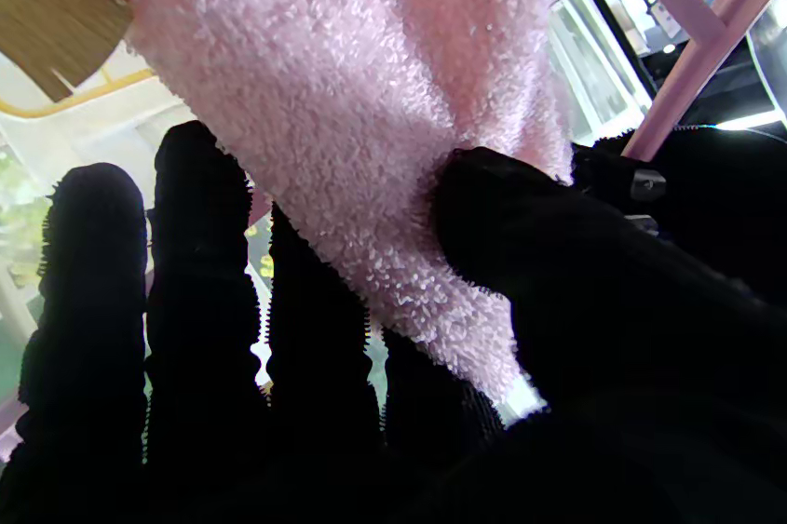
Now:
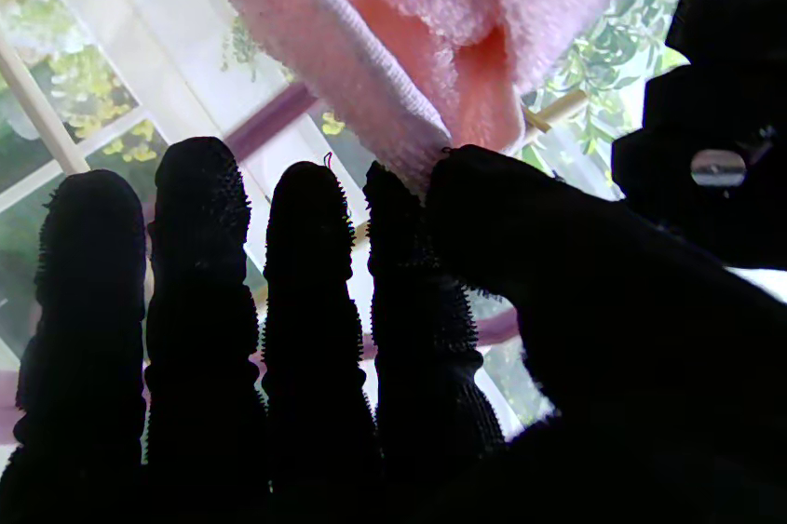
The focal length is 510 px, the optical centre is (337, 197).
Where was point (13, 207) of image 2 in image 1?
out of view
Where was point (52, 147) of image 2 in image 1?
out of view
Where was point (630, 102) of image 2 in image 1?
hidden
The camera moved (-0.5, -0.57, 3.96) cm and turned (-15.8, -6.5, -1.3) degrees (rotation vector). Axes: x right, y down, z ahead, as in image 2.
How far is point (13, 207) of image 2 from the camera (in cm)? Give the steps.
In image 1: out of view, so can't triangulate
Depth by eye ~ 43.3 cm
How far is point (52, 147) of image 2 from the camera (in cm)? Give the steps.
In image 1: out of view, so can't triangulate
Depth by eye ~ 32.8 cm
